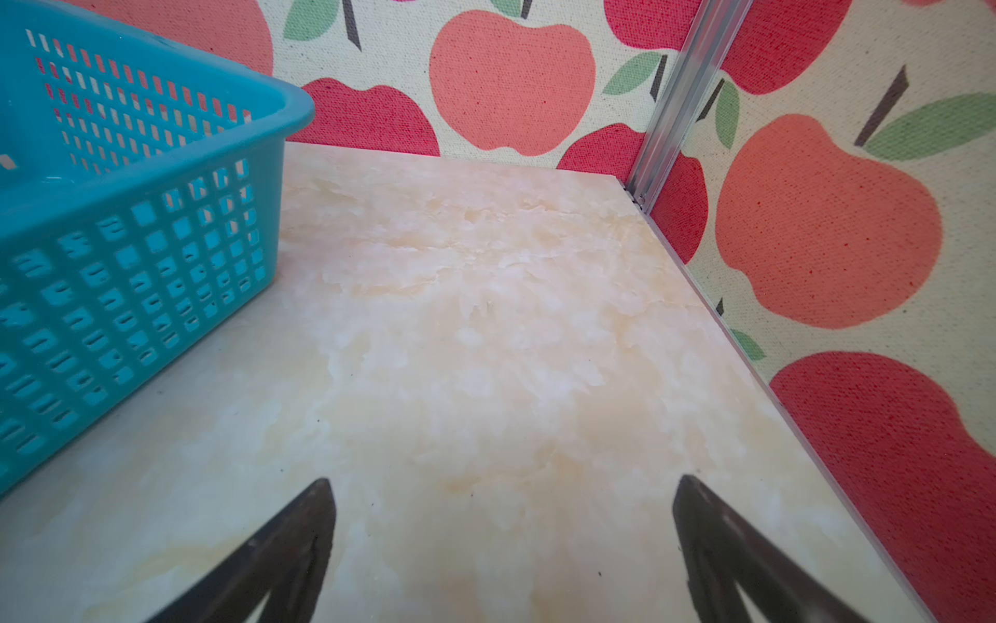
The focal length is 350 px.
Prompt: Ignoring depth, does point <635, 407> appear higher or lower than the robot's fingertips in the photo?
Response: Point <635, 407> is higher in the photo.

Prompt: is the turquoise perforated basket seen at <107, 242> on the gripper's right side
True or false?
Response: false

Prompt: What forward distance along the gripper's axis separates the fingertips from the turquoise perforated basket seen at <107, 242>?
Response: Around 2.5 inches forward.

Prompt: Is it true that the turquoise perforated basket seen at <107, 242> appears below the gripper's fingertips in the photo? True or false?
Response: False.

